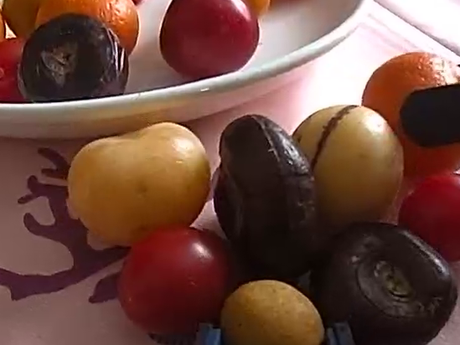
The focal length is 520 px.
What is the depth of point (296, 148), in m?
0.137
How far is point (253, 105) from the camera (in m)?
0.208
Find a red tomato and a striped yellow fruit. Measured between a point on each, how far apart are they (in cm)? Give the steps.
Red tomato: at (172, 279), depth ≈ 12.4 cm
Striped yellow fruit: at (350, 166), depth ≈ 14.3 cm
Difference across the image ≈ 5.5 cm
Depth difference = 14.3 - 12.4 = 1.9 cm
Straight-line distance = sqrt(difference across the image^2 + depth difference^2) = sqrt(5.5^2 + 1.9^2) = 5.8 cm
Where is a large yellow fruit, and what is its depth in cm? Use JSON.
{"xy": [138, 182], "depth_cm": 13.3}
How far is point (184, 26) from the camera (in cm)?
18.3
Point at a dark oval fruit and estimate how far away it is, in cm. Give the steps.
Position in the image: (266, 195)
Edge pixels: (215, 212), (316, 189)
Size in pixels = sqrt((316 - 215)^2 + (212 - 189)^2) = 104 px
Physical size ≈ 2.8 cm
Depth = focal length * physical size / size in pixels = 520 * 2.8 / 104 = 14.0 cm
